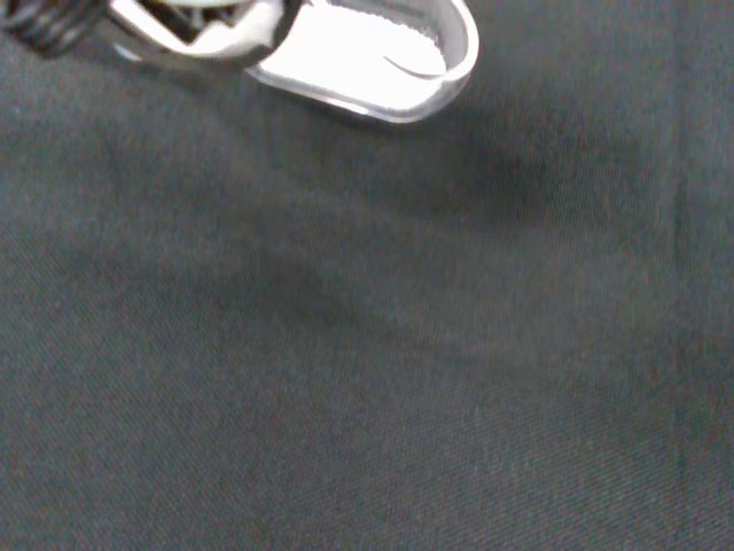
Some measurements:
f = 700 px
Checking: how far is pixel 368,122 from pixel 580,343?
A: 69 millimeters
B: 40 millimeters
C: 23 millimeters
D: 13 millimeters
-> A: 69 millimeters
So how far is pixel 276,216 from pixel 40,328?
A: 105 millimeters
B: 50 millimeters
-> B: 50 millimeters
Is pixel 368,122 farther from the camera than pixel 426,335?
A: No
B: Yes
-> B: Yes
How far is pixel 26,87 from me, looking through this camera?
A: 104 millimeters
B: 156 millimeters
-> B: 156 millimeters
Which of the two, pixel 162,98 or pixel 40,328, is further from the camera?
A: pixel 162,98
B: pixel 40,328
-> A: pixel 162,98
Please give distance of pixel 426,335 from pixel 162,98.
A: 346 millimeters
B: 39 millimeters
C: 167 millimeters
D: 81 millimeters
-> D: 81 millimeters
What distance is pixel 276,216 from the camera at?
A: 74 millimeters
B: 593 millimeters
C: 148 millimeters
D: 296 millimeters
-> C: 148 millimeters
how far away is pixel 580,343 from the camera in this shot
A: 668 millimeters
B: 308 millimeters
C: 142 millimeters
D: 1449 millimeters
-> C: 142 millimeters
